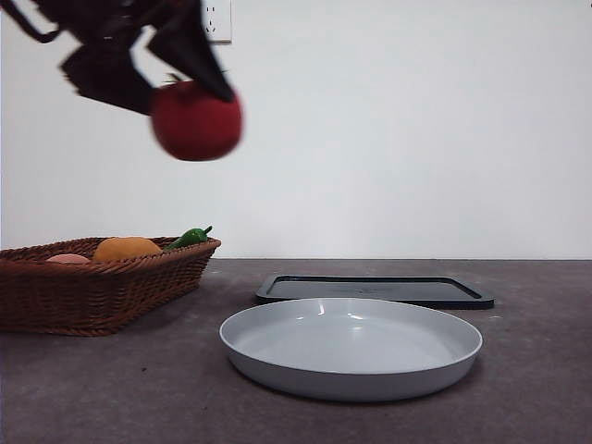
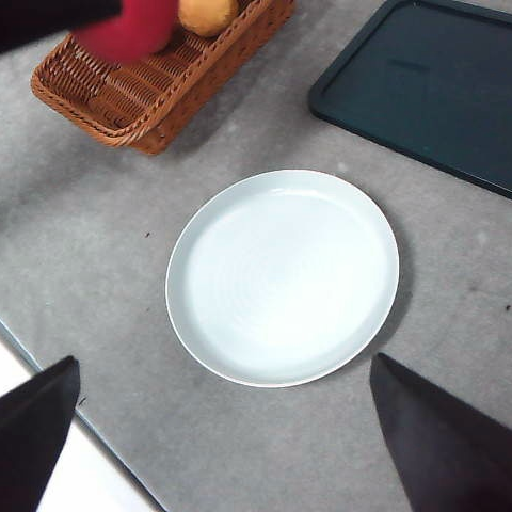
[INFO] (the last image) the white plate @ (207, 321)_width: 18.5 centimetres
